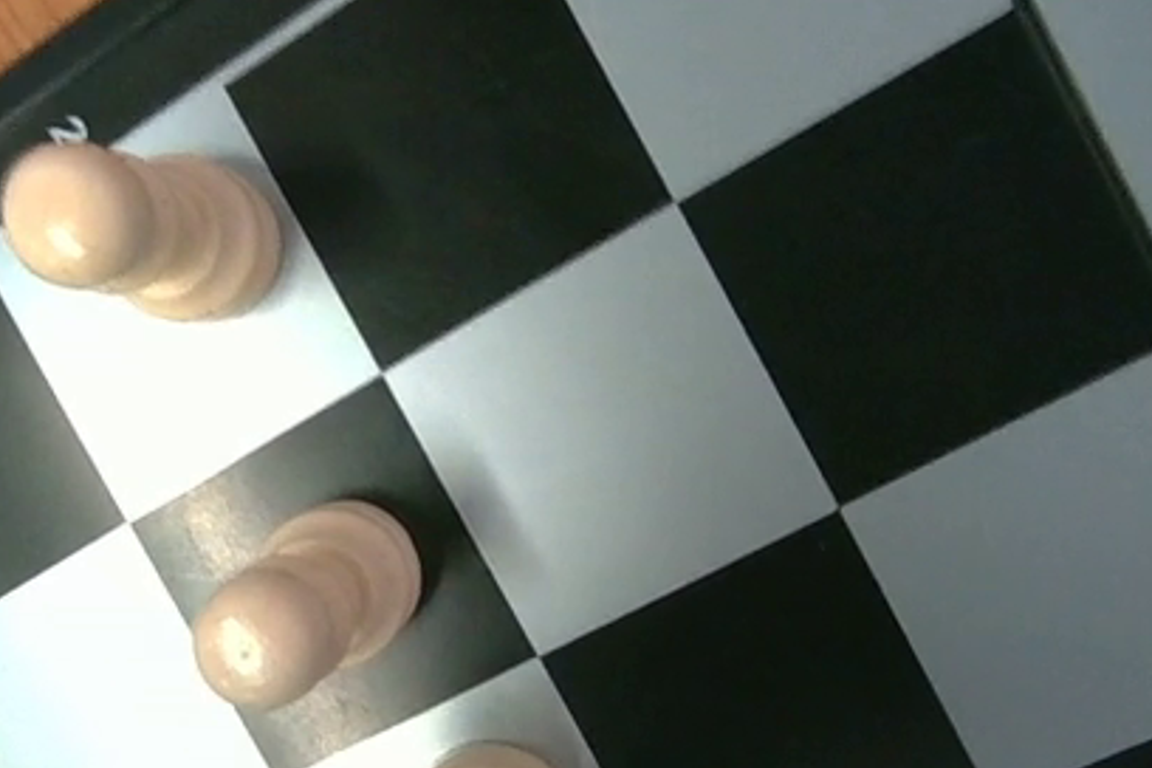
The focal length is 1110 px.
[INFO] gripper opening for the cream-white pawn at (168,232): 1.1 centimeters
